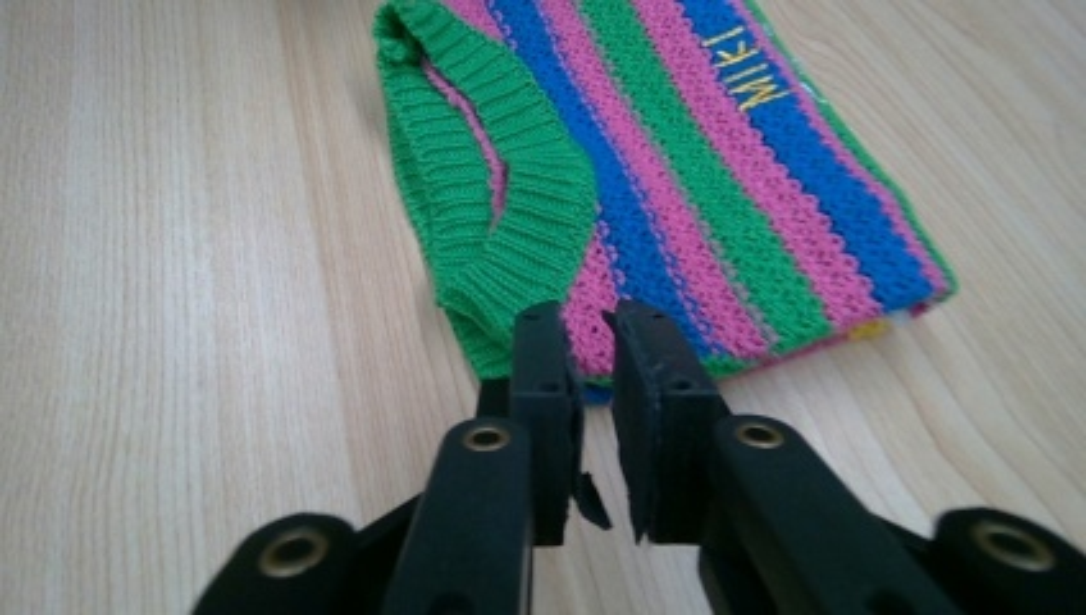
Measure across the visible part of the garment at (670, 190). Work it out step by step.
Physical size ≈ 14.1 cm
Edge pixels: (400, 190), (900, 190)
Size in pixels = 900 − 400 = 500 px
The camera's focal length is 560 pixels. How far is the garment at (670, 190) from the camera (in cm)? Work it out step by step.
Distance from the camera = focal length × physical size ÷ size in pixels = 560 × 14.1 ÷ 500 = 15.8 cm
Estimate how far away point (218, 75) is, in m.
0.18
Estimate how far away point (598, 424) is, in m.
0.13
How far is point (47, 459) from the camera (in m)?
0.12
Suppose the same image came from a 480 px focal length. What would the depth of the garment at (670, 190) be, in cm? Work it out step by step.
Distance from the camera = focal length × physical size ÷ size in pixels = 480 × 14.1 ÷ 500 = 13.5 cm
